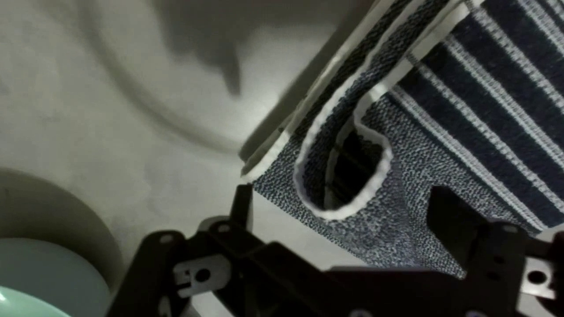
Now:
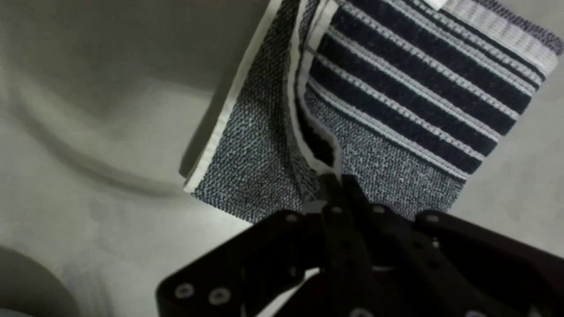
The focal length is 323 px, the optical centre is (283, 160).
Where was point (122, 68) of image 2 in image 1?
[201, 37]
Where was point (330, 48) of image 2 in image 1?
[440, 60]
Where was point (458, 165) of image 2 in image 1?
[541, 216]
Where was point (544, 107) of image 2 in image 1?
out of view
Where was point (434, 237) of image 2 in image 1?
on the gripper
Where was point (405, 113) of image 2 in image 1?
[503, 150]
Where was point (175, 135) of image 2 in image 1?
[241, 117]
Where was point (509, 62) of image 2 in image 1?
out of view
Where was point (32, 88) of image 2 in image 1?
[107, 42]
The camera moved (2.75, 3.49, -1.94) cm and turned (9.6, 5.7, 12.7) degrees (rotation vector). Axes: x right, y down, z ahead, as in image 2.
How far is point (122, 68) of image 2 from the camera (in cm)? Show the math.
Match in image 1: (201, 37)
Lens distortion: small
Corrected for the turn = (201, 37) rotated by (-9.6, -5.7, -12.7) degrees = (151, 116)
Shift in y = 116 - 68 = 48 px
Pixels from centre = 116 - 160 = -44 px
Depth = (focal length * move down - pixels from centre * move ahead) / shift = (323 * 3.49 - (-44) * (-1.94)) / 48 = (1127.27 - 85.36) / 48 = 1041.91 / 48 = 21.7 cm
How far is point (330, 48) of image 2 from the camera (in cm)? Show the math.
Match in image 1: (440, 60)
Lens distortion: small
Corrected for the turn = (440, 60) rotated by (-9.6, -5.7, -12.7) degrees = (379, 93)
Shift in x = 379 - 330 = 49 px
Pixels from centre = 379 - 283 = 96 px
Depth = (focal length * move right - pixels from centre * move ahead) / shift = (323 * 2.75 - 96 * (-1.94)) / 49 = (888.25 - (-186.24)) / 49 = 1074.49 / 49 = 21.9 cm
